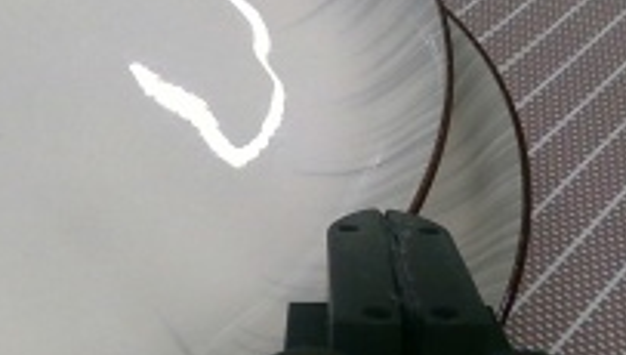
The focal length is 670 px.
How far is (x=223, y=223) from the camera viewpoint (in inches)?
6.56

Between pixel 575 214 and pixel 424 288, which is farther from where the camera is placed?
pixel 575 214

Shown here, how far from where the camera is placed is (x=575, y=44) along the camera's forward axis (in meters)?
0.207

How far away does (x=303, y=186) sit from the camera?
0.561 ft

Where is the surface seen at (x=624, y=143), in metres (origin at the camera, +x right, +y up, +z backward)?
(0.085, 0.009, -0.181)

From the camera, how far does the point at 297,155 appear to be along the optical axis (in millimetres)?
177

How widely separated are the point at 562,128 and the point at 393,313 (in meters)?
0.125

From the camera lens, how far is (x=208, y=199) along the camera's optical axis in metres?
0.171

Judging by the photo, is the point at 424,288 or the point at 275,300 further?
the point at 275,300

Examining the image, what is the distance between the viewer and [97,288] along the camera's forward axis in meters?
0.157

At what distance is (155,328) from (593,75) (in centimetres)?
14.2

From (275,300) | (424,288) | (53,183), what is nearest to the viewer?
(424,288)

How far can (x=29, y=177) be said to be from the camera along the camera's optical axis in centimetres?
17.6

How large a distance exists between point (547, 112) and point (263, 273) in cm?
9.3

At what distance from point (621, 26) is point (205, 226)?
143 mm

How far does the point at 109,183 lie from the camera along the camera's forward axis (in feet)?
0.572

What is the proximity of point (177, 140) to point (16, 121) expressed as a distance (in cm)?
4.5

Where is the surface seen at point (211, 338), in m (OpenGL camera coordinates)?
(-0.022, -0.035, -0.145)

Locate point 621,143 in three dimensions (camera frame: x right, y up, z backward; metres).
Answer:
(0.084, 0.009, -0.181)

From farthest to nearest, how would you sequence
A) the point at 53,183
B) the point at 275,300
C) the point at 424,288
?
the point at 53,183 > the point at 275,300 > the point at 424,288

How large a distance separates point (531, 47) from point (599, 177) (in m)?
0.051

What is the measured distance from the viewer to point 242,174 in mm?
175
